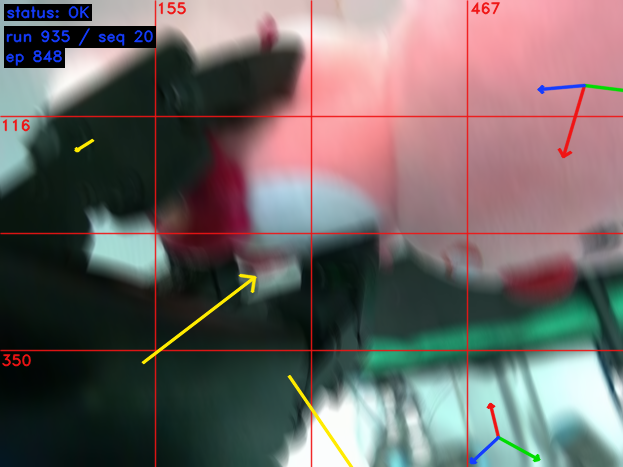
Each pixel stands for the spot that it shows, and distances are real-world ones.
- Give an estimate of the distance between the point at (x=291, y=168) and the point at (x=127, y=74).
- Around 3.8cm
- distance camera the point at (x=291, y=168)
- Around 9.0cm
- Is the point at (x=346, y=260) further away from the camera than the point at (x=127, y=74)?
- Yes
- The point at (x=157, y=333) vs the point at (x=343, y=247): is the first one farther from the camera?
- No
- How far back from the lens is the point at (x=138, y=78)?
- Around 6.9cm
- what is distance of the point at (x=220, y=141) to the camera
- Around 9.1cm
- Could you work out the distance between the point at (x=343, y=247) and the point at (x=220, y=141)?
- Around 4.9cm
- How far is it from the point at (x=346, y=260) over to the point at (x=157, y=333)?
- Around 7.0cm
